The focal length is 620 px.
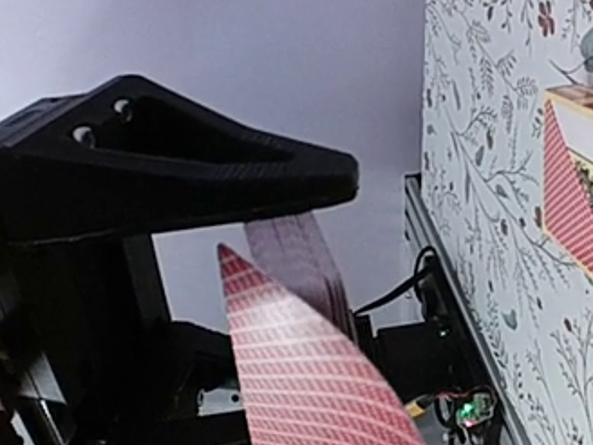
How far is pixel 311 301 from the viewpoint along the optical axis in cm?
10.8

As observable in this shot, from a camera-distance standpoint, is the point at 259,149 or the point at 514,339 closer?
the point at 259,149

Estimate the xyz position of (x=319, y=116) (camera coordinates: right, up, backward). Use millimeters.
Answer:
(22, 106, -614)

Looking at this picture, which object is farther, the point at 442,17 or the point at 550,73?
the point at 442,17

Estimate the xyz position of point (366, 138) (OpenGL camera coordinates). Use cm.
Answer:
(7.2, 8.7, -63.0)

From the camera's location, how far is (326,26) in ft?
1.835

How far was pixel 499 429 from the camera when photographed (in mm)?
408

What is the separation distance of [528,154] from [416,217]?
1.036 ft

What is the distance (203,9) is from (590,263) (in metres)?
0.442

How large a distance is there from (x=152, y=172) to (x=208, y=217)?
0.60 inches

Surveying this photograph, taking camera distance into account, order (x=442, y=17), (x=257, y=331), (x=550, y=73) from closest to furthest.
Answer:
(x=257, y=331), (x=550, y=73), (x=442, y=17)

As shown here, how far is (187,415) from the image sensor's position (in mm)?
185

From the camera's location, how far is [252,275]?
0.375 feet

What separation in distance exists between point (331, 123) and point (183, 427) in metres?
0.484

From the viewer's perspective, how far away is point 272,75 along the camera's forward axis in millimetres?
585

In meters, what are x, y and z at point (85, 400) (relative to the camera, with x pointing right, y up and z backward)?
(-0.061, -0.050, -0.165)

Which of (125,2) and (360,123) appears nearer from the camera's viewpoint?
(125,2)

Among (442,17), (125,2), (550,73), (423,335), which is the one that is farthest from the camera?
(125,2)

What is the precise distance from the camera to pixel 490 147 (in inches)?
14.53

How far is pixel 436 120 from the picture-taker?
495mm

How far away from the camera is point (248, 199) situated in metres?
0.131

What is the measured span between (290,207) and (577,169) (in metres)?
0.128

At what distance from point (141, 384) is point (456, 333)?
1.129ft
